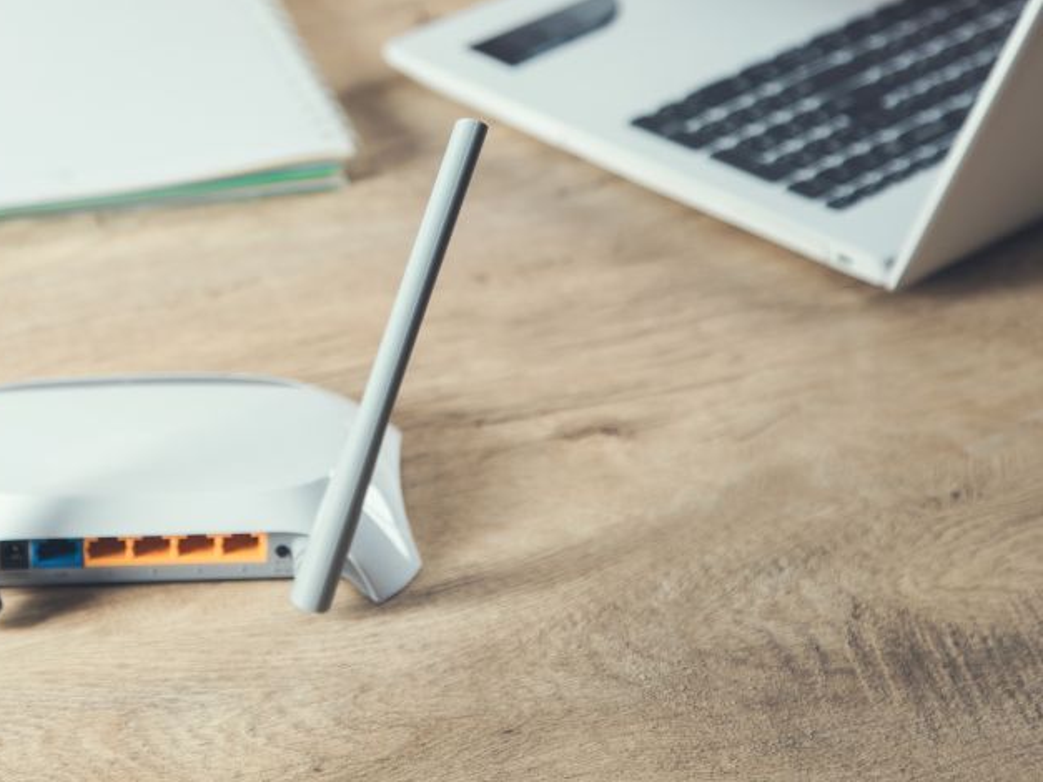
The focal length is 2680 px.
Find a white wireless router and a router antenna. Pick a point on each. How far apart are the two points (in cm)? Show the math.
White wireless router: pixel (140, 458), depth ≈ 87.9 cm
Router antenna: pixel (385, 376), depth ≈ 83.3 cm
Offset in the image plane ≈ 8.2 cm
Depth offset = 87.9 - 83.3 = 4.6 cm
Total distance = sqrt(offset in the image plane^2 + depth offset^2) = sqrt(8.2^2 + 4.6^2) = 9.4 cm
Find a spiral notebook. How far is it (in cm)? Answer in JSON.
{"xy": [112, 87], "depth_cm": 109.7}
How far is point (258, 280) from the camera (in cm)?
101.3
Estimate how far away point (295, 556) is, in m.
0.872
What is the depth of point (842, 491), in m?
0.915
